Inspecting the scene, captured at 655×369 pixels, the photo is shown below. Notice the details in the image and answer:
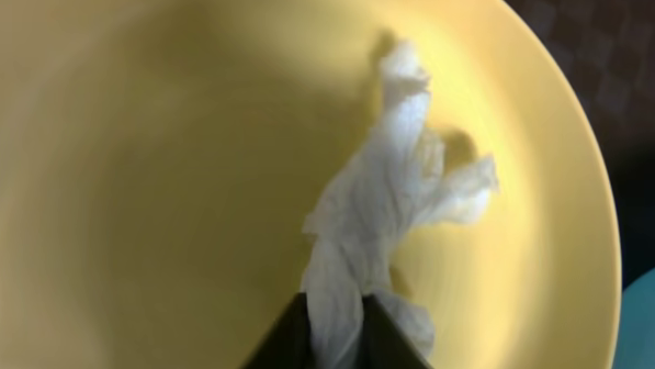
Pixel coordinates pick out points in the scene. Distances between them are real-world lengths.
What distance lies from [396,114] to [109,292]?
9.9 centimetres

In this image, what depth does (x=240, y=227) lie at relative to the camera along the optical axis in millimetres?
110

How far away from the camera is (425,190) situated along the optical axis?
10.5 centimetres

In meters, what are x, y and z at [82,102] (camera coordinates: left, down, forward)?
(0.072, -0.024, 0.105)

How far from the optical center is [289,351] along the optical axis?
65mm

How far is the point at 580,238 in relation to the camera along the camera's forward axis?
9.8 centimetres

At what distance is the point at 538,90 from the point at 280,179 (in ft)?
0.256

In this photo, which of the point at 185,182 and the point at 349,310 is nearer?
the point at 349,310

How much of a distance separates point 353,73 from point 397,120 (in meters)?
0.021

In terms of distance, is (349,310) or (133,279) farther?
(133,279)

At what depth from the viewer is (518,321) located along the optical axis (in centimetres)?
10.6

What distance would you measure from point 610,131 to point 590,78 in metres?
0.020

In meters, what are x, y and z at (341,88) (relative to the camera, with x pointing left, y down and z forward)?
(-0.004, -0.030, 0.111)

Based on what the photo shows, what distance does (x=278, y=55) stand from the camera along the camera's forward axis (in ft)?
0.364

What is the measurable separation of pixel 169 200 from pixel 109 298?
3.3 cm

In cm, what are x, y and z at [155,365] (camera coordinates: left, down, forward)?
(5.1, 5.4, 10.5)

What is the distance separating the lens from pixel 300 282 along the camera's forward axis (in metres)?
0.111

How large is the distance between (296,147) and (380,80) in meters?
0.033

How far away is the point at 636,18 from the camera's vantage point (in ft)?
0.426

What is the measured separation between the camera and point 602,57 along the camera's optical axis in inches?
5.02

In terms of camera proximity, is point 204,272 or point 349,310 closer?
point 349,310
